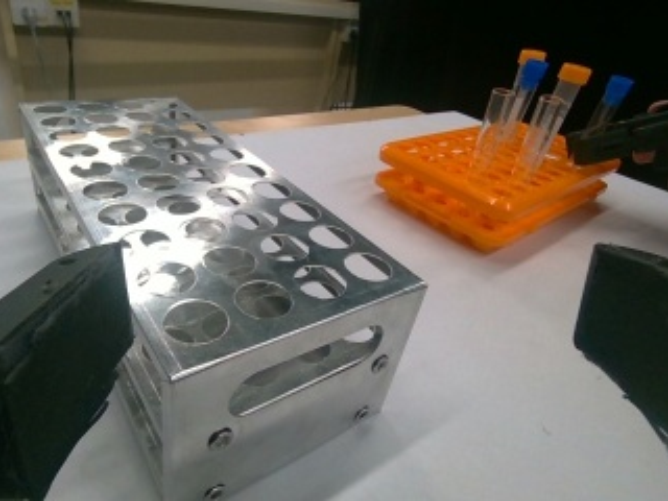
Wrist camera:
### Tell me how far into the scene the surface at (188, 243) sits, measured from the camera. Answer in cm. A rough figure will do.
17 cm

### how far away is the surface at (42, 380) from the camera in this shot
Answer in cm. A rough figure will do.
6 cm

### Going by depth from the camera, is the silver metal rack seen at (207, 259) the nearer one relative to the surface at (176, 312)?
No

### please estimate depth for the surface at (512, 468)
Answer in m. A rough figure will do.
0.20 m

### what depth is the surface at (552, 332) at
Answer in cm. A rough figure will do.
29 cm

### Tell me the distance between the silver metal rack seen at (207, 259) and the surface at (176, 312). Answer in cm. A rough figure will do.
3 cm

